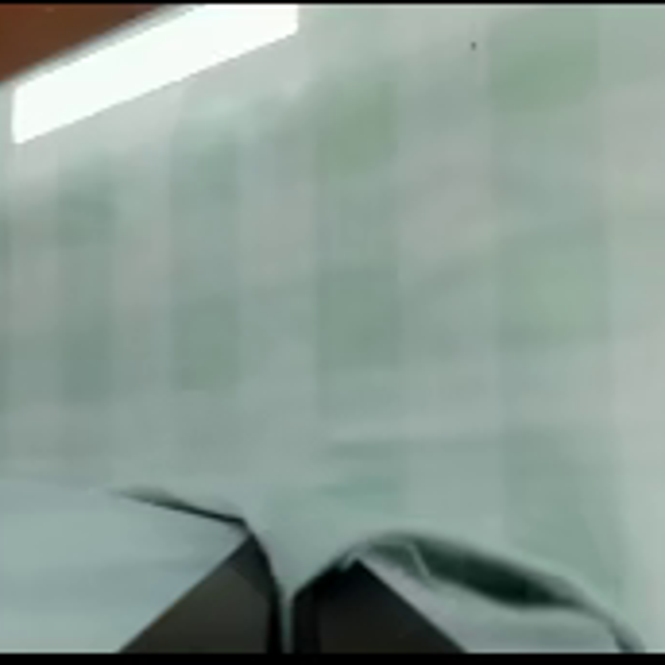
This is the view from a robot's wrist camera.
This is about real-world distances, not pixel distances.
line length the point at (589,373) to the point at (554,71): 10.8 cm.
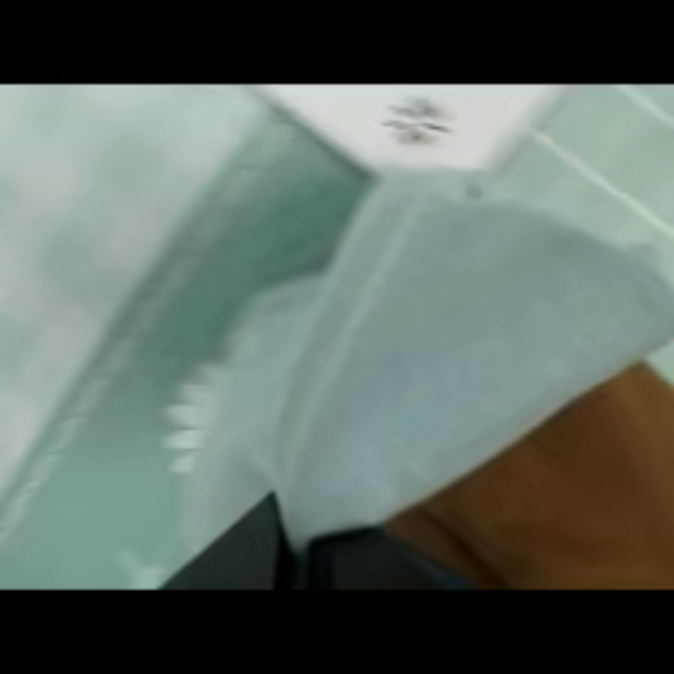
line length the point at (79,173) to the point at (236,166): 12.4 cm.
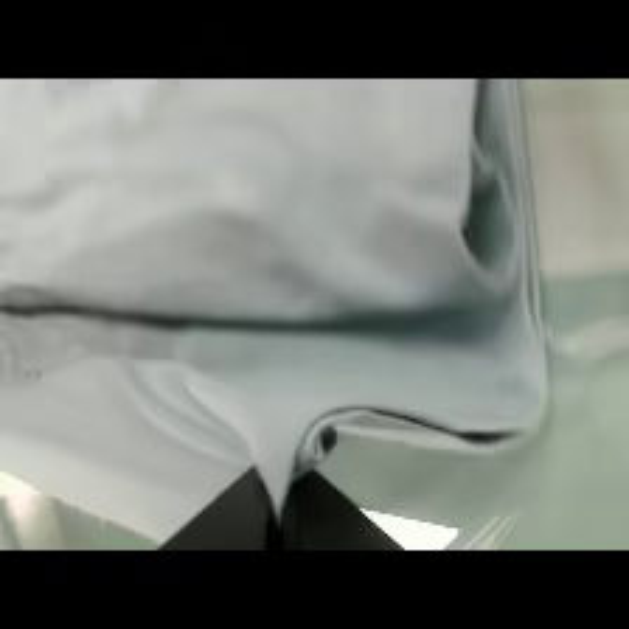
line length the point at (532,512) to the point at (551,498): 1.0 cm.
